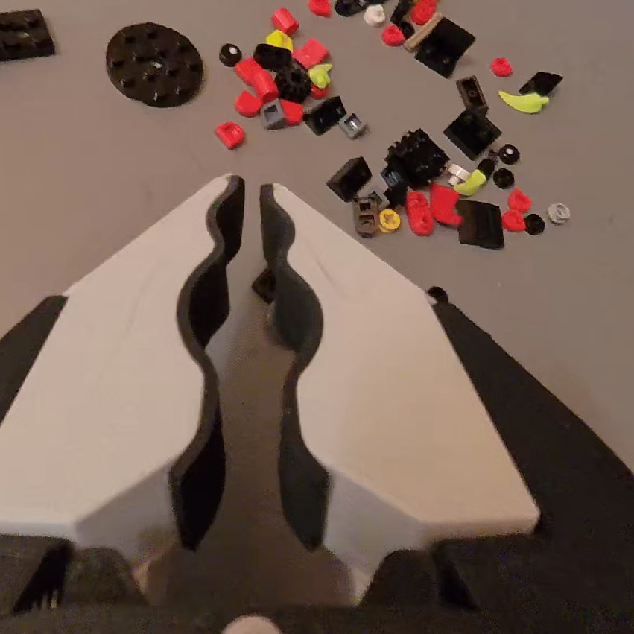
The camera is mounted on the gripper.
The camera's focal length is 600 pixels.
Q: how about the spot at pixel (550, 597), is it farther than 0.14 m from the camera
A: no
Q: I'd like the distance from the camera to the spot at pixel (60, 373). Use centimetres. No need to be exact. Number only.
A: 8
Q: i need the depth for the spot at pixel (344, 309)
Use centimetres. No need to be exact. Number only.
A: 10
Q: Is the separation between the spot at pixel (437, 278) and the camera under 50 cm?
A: yes
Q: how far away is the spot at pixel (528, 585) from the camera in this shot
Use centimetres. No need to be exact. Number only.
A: 7
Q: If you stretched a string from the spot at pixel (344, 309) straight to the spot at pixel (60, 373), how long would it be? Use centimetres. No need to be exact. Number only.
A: 4
